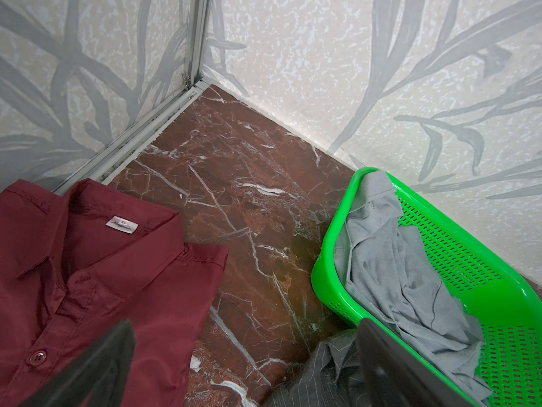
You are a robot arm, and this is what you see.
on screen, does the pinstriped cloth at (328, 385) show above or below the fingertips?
Below.

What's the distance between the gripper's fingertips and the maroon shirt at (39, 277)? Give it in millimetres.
258 millimetres.

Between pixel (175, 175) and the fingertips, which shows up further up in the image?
Pixel (175, 175).

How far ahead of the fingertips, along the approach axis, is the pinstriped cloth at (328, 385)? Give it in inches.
4.0 inches.

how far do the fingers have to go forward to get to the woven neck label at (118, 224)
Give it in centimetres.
19.4 centimetres.

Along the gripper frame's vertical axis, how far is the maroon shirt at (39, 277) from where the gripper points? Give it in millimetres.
84 millimetres down.

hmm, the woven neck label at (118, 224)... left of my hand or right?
Left.

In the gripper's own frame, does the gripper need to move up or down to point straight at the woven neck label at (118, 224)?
Down.

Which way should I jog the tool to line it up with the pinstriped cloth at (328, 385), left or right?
Right.

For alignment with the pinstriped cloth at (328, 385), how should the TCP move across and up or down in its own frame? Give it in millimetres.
110 millimetres to the right, then 240 millimetres down.

